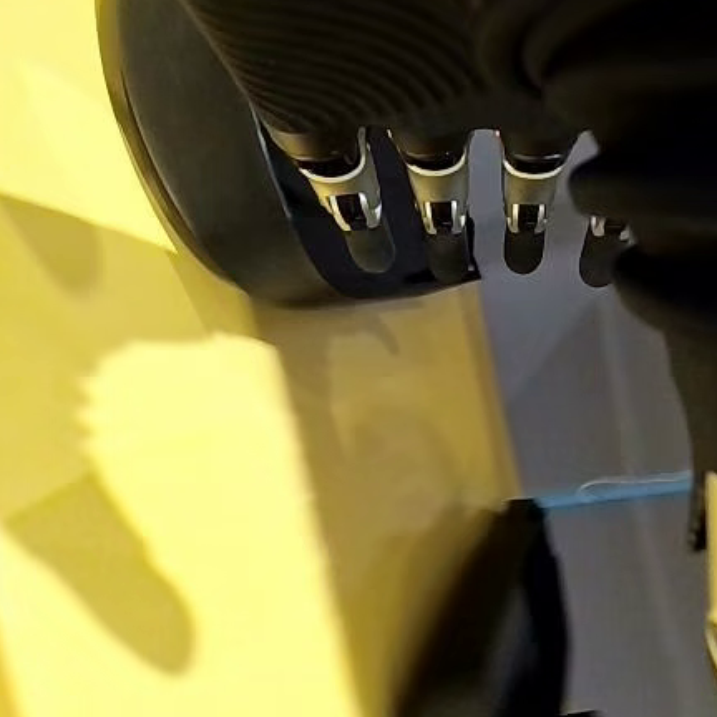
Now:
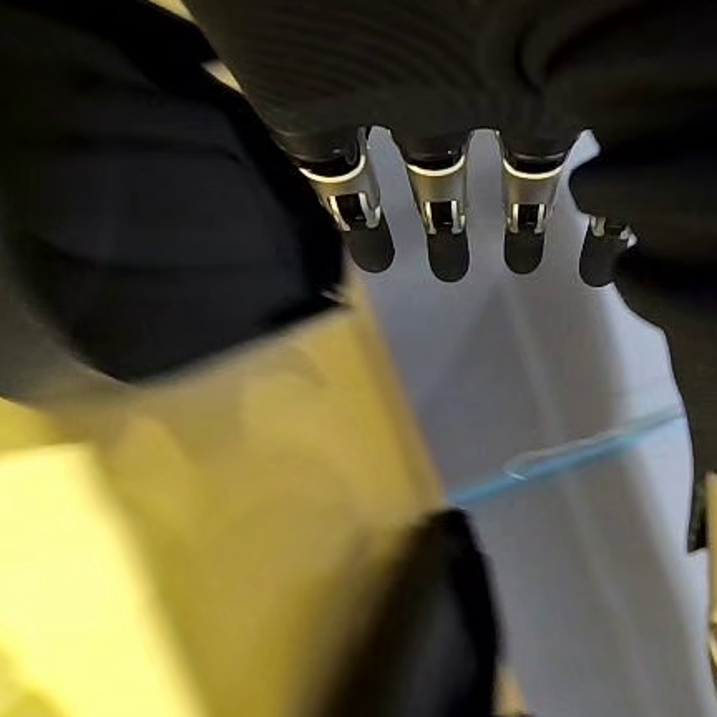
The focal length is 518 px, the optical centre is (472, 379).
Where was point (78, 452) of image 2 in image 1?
[275, 353]
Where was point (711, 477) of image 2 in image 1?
on the gripper
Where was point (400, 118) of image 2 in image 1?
on the gripper
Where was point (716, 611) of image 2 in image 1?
on the gripper
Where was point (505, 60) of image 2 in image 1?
on the gripper
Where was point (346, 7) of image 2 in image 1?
on the gripper
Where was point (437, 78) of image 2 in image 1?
on the gripper
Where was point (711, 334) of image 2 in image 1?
on the gripper
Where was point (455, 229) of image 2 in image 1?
on the gripper
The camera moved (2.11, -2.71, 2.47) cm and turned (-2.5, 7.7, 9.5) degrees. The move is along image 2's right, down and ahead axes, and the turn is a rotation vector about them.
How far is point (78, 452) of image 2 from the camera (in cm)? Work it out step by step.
Same point in image 1: (275, 353)
Lens distortion: small
Without the rotation = (275, 353) rotated by (2.5, -7.7, -9.5) degrees = (187, 369)
Parallax in x = 187 − 78 = 109 px
Pixels from centre = 187 − 472 = -285 px
Depth = (focal length × move right − pixels from centre × move ahead) ÷ parallax = (518 × 2.11 − (-285) × 2.47) ÷ 109 = (1092.98 − (-703.95)) ÷ 109 = 1796.93 ÷ 109 = 16.5 cm
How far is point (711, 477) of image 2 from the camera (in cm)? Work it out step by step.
Same point in image 1: it moves with the camera, so can't triangulate
Estimated depth ≈ 6.8 cm
